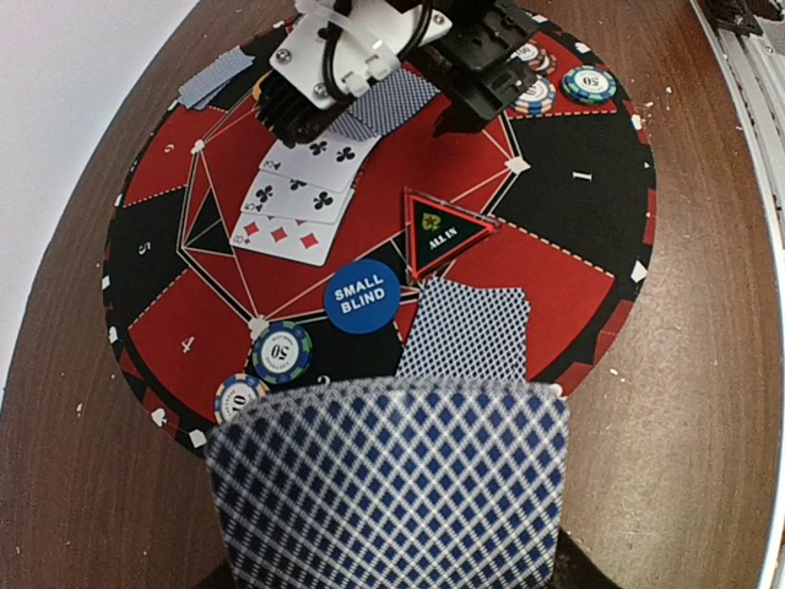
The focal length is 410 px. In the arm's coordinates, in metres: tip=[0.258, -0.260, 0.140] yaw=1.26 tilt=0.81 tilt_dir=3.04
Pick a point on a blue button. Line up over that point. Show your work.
Blue button: at (363, 293)
Spot straight below the gripper: (407, 521)
Offset right in the picture ≈ -0.053 m
Offset up in the picture ≈ 0.113 m
Picture right, in the arm's axes = (cos(yaw), sin(yaw)) = (cos(1.26), sin(1.26)) = (0.306, 0.952)
Picture up, in the arm's axes = (-sin(yaw), cos(yaw)) = (-0.952, 0.306)
Move = offset right × picture right + offset up × picture up = -0.053 × (0.306, 0.952) + 0.113 × (-0.952, 0.306) = (-0.124, -0.016) m
Goal = tip + move = (0.258, -0.260) + (-0.124, -0.016) = (0.134, -0.276) m
Length of the move = √((-0.124)² + (-0.016)²) = 0.125 m
Lined up before the move (within 0.02 m)? 0.125 ≥ 0.02, so no
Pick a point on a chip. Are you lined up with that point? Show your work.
Chip: at (282, 349)
Spot straight below the gripper: (407, 521)
Offset right in the picture ≈ -0.104 m
Offset up in the picture ≈ 0.080 m
Picture right, in the arm's axes = (cos(yaw), sin(yaw)) = (cos(1.26), sin(1.26)) = (0.306, 0.952)
Picture up, in the arm's axes = (-sin(yaw), cos(yaw)) = (-0.952, 0.306)
Move = offset right × picture right + offset up × picture up = -0.104 × (0.306, 0.952) + 0.080 × (-0.952, 0.306) = (-0.108, -0.075) m
Goal = tip + move = (0.258, -0.260) + (-0.108, -0.075) = (0.150, -0.335) m
Length of the move = √((-0.108)² + (-0.075)²) = 0.131 m
Lined up (within 0.02 m)? 0.131 ≥ 0.02, so no
